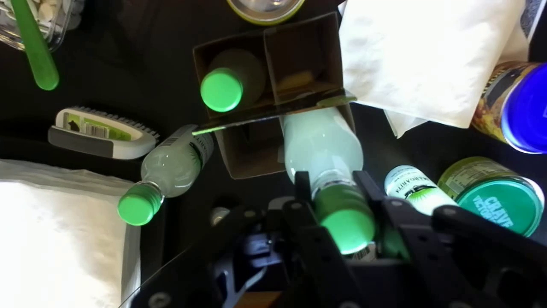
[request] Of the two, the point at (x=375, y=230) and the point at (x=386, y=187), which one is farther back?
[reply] The point at (x=386, y=187) is the farther one.
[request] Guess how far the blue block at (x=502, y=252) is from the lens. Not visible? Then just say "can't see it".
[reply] can't see it
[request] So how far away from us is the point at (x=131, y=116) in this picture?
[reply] Somewhere near 37.2 centimetres.
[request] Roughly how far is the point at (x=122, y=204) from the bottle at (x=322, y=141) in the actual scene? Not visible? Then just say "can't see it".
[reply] That's roughly 14.7 centimetres.
